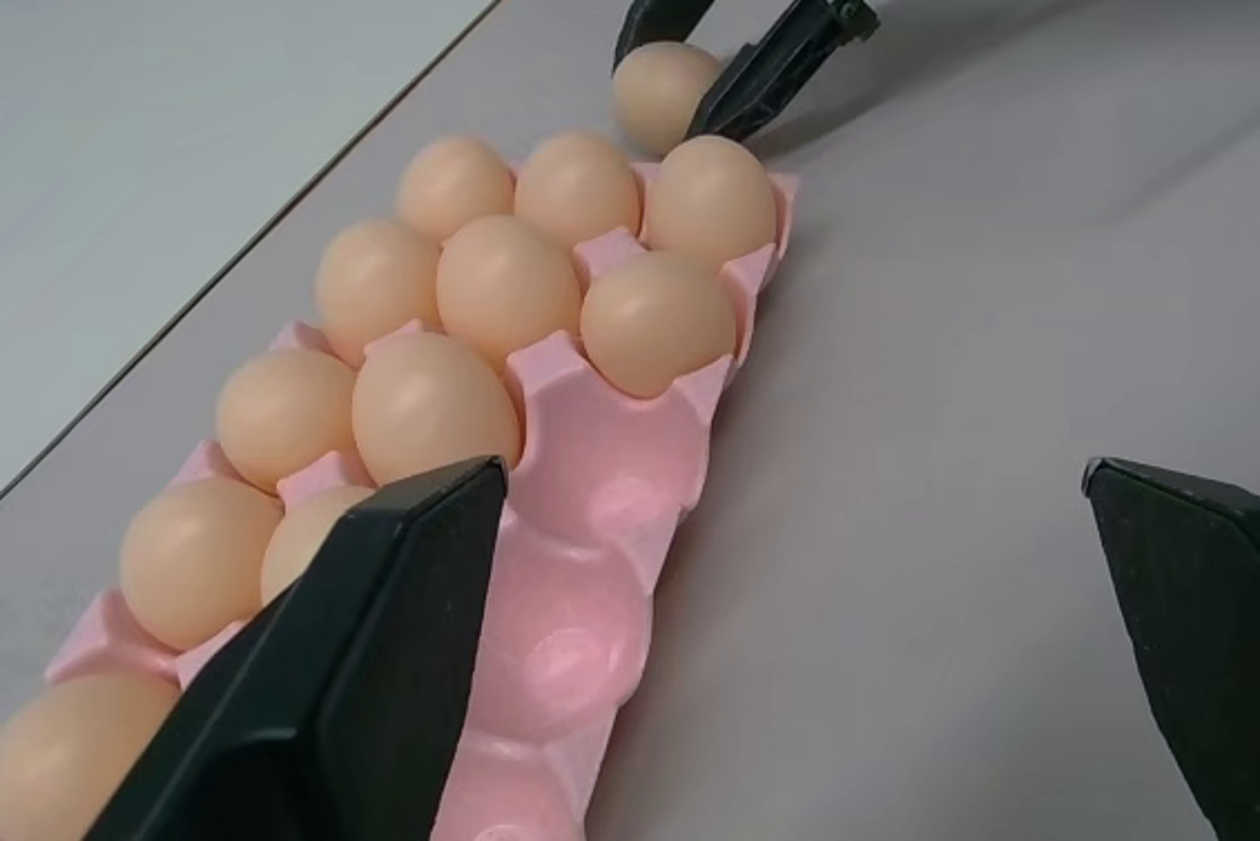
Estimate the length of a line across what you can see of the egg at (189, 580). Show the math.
Actual size ≈ 3.8 cm
Endpoints: (174, 648), (212, 478)
Apparent size = √((212 − 174)² + (648 − 478)²) = 174 px
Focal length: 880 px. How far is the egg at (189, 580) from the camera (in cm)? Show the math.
Distance = focal length × actual size ÷ apparent size = 880 × 3.8 ÷ 174 = 19.2 cm
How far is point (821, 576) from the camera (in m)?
0.207
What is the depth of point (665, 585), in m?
0.214
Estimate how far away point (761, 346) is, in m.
0.257
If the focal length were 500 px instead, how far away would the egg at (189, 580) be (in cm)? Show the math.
Distance = focal length × actual size ÷ apparent size = 500 × 3.8 ÷ 174 = 10.9 cm
